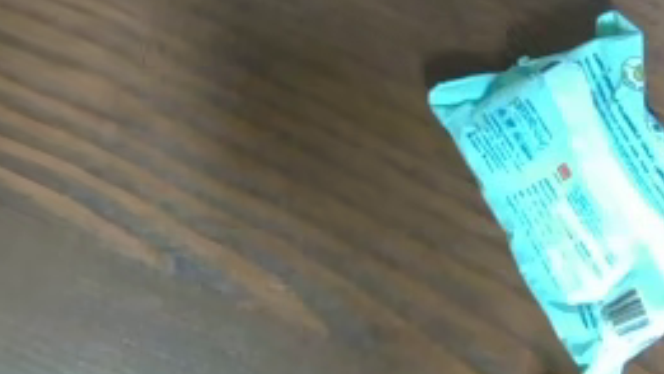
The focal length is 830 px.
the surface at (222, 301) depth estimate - 29.0 centimeters
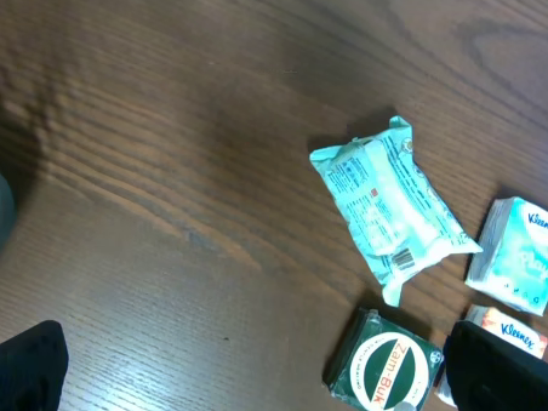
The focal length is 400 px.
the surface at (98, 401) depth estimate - 26.4 centimeters
